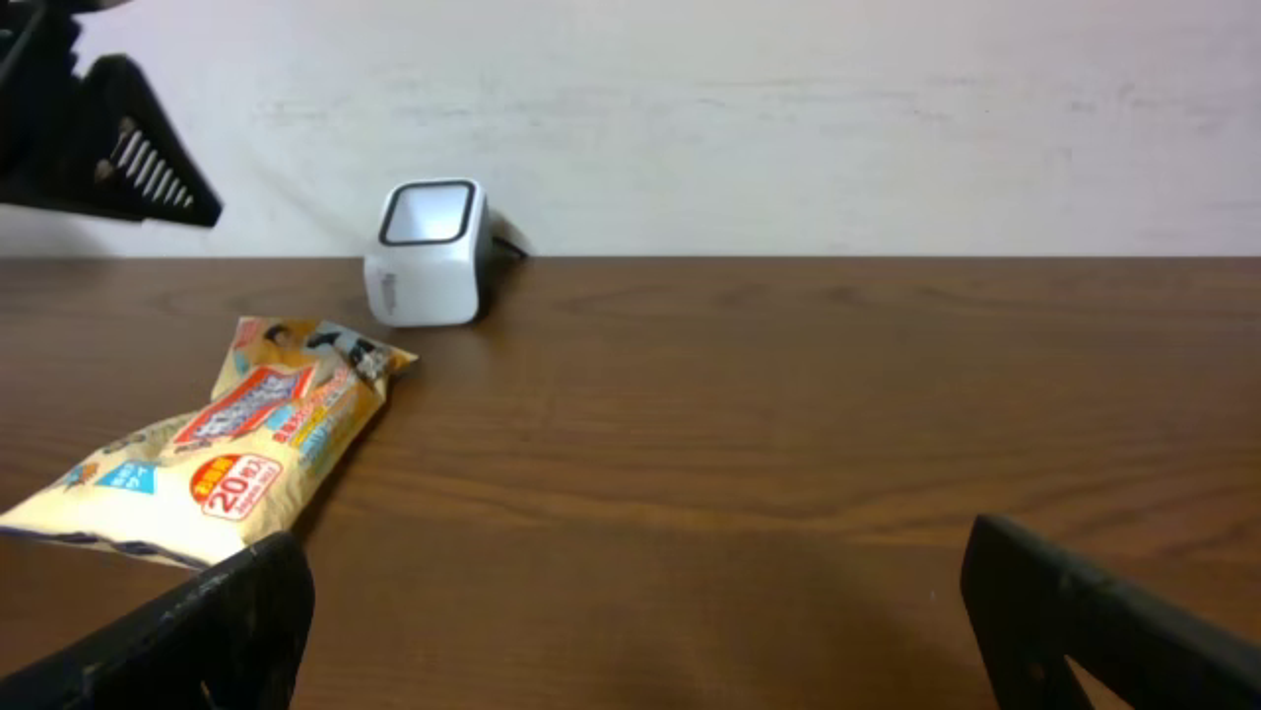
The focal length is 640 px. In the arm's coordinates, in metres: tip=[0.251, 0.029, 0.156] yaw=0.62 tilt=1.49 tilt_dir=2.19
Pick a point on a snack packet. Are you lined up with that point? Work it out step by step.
Snack packet: pixel (199, 484)
Spot straight below the gripper: below the picture
Error right in the picture ≈ -0.220 m
Error up in the picture ≈ 0.177 m
Picture right, in the arm's axes = (cos(yaw), sin(yaw)) = (cos(0.62), sin(0.62)) = (0.814, 0.581)
Picture up, in the arm's axes = (-sin(yaw), cos(yaw)) = (-0.581, 0.814)
Move = error right × picture right + error up × picture up = -0.220 × (0.814, 0.581) + 0.177 × (-0.581, 0.814) = (-0.282, 0.016) m
Goal = tip + move = (0.251, 0.029) + (-0.282, 0.016) = (-0.031, 0.045) m
Length of the move = √((-0.282)² + 0.016²) = 0.282 m
Lined up (within 0.02 m)? 0.282 ≥ 0.02, so no
